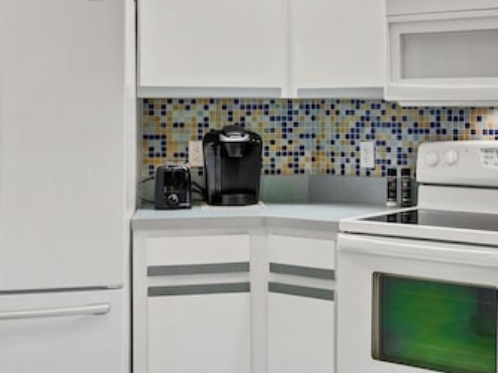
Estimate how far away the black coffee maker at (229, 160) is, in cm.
345.7
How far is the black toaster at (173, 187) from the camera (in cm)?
335.9
